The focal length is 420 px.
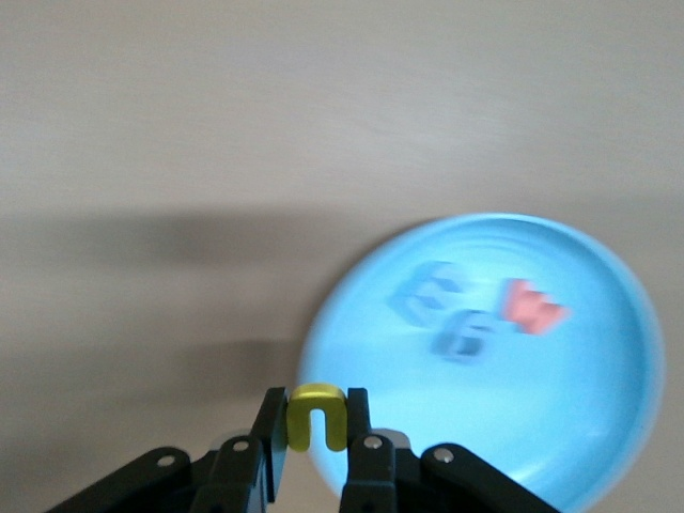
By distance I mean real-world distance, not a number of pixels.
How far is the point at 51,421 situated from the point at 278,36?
25.0 centimetres

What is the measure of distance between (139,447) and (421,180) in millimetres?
227

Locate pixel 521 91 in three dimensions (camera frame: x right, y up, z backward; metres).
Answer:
(0.095, 0.090, -0.222)

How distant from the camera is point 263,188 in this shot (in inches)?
8.74

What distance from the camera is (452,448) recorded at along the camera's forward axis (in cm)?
11.0

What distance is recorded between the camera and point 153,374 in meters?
0.237

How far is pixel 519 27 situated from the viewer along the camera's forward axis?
21.6 cm

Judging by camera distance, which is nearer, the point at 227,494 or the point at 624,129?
the point at 227,494

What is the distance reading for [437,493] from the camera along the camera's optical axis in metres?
0.103

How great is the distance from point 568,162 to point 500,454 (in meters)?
0.178

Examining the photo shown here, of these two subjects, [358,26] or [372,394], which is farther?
[372,394]

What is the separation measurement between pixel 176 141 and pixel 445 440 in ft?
0.754

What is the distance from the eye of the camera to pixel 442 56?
0.216 m

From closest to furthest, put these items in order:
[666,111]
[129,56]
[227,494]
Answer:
[227,494] → [129,56] → [666,111]

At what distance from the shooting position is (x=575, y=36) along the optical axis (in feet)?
0.717

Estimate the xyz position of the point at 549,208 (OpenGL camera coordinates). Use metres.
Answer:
(0.117, 0.028, -0.234)

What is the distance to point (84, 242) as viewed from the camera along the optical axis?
221 millimetres
